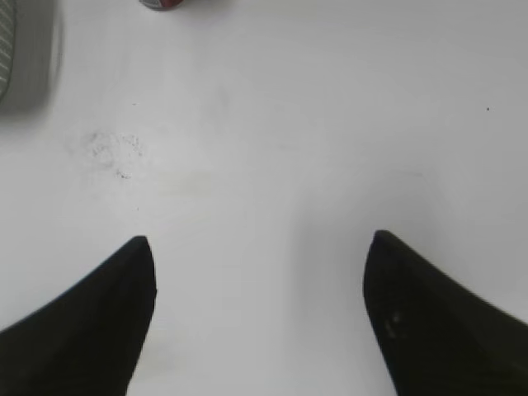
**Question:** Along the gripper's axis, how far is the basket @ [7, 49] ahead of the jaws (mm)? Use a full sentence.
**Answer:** Along the tool axis, the basket @ [7, 49] sits beyond the tool tip by 247 mm.

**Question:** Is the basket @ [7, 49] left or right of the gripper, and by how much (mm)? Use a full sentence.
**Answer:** The left/right displacement of the basket @ [7, 49] relative to the tool tip is 199 mm to the left.

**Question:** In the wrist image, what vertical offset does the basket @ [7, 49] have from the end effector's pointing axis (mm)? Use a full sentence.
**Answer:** Viewed through the wrist-mounted camera, the basket @ [7, 49] is displaced vertically from the gripper's boresight by 35 mm up.

